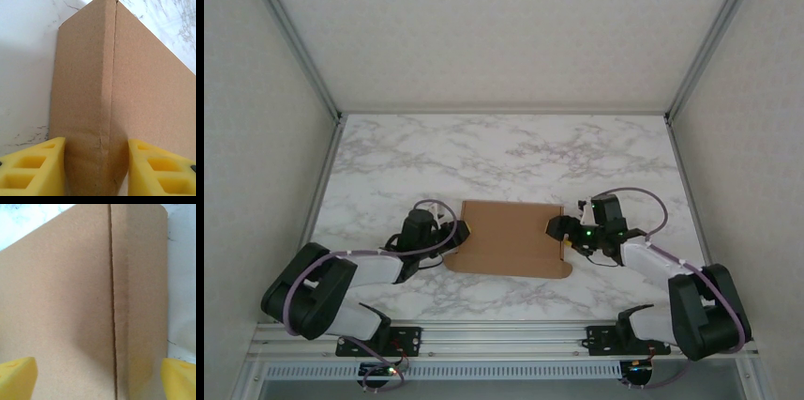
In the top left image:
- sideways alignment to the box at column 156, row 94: 4.4cm right.
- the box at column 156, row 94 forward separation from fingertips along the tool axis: 3.6cm.
